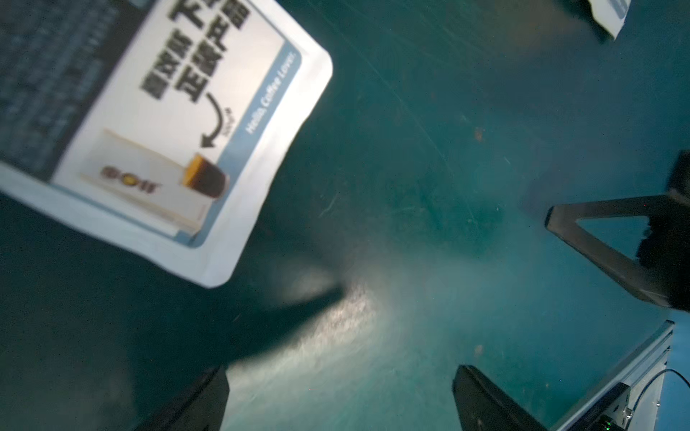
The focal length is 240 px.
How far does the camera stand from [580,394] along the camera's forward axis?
0.916 ft

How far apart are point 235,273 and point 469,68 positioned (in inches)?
6.38

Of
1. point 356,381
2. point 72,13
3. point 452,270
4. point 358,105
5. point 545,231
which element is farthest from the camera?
point 545,231

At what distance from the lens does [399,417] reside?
0.152 m

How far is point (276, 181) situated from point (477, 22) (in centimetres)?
14.3

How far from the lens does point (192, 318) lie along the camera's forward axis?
95 millimetres

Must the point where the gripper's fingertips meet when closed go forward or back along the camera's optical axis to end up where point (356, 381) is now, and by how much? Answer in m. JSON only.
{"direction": "forward", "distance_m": 0.039}

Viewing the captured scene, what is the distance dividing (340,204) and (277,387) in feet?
0.283

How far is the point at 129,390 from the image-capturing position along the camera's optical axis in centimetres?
8.9

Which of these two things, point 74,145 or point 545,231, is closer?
point 74,145

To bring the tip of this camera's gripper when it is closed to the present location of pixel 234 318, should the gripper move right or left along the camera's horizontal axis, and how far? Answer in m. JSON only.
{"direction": "left", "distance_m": 0.045}

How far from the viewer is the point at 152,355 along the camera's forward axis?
91 millimetres

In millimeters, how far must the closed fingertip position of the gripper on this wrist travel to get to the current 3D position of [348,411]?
59

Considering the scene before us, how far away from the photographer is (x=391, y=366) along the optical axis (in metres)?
0.144

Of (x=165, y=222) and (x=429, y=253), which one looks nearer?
(x=165, y=222)

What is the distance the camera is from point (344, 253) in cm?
12.0

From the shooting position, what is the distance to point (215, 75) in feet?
0.270

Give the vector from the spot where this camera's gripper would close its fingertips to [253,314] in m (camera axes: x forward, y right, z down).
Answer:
(0.010, -0.038, -0.016)

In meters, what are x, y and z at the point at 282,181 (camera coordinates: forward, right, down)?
(0.102, -0.025, -0.019)

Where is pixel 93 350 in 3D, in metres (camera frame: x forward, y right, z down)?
(0.083, -0.086, 0.039)

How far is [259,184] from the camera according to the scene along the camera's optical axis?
9.8 centimetres

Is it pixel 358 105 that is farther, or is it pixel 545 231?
pixel 545 231

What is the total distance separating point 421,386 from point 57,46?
0.212 meters

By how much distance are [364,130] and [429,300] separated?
0.333 ft

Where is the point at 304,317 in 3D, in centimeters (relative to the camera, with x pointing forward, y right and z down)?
(11.5, -1.7, 3.9)

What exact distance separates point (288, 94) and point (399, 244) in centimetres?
8.8

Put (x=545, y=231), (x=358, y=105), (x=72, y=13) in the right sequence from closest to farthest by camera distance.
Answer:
(x=72, y=13) → (x=358, y=105) → (x=545, y=231)
